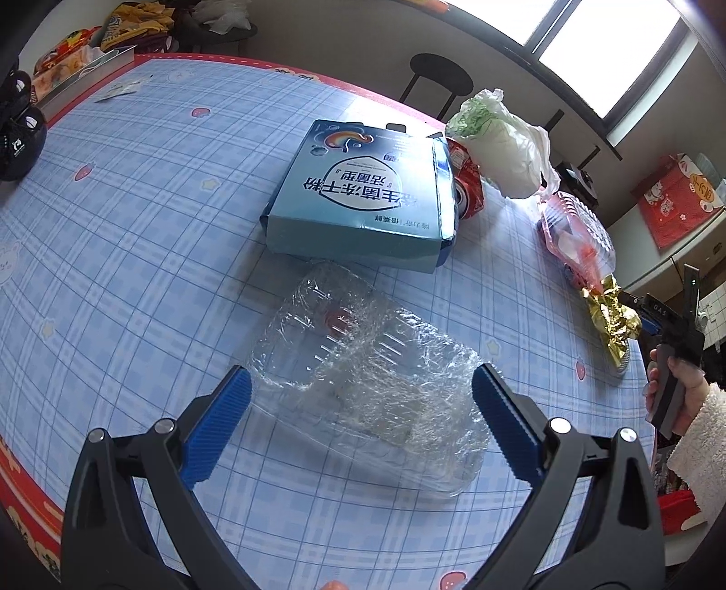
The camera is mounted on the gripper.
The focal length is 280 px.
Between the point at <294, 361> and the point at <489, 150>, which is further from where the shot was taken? the point at <489, 150>
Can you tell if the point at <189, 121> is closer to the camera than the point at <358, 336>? no
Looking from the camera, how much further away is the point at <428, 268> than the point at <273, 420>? 0.029 metres
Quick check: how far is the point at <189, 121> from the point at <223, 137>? 0.064 metres
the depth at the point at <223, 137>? 0.236 metres
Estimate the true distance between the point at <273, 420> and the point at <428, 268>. 0.134 metres
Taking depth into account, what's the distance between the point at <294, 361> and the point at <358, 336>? 0.040 metres
